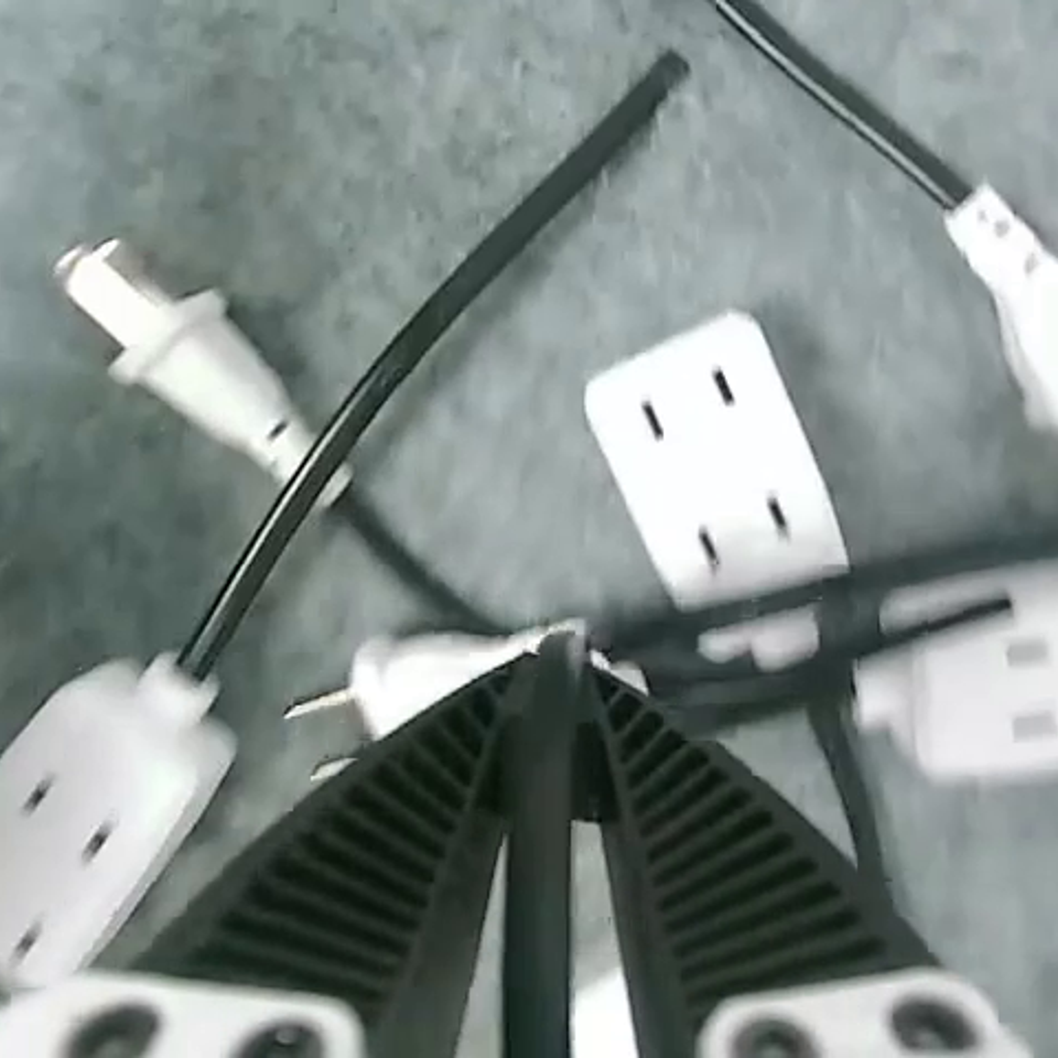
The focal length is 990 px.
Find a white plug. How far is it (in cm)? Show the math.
Pixel: (84, 810)
Edges: (1, 760), (158, 874)
Size in pixels = sqrt((158 - 1)^2 + (874 - 760)^2) = 194 px
Real size: about 3.1 cm
Depth = focal length * real size / size in pixels = 990 * 3.1 / 194 = 15.8 cm
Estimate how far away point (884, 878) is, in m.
0.18
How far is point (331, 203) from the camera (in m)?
0.17
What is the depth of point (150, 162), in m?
0.17
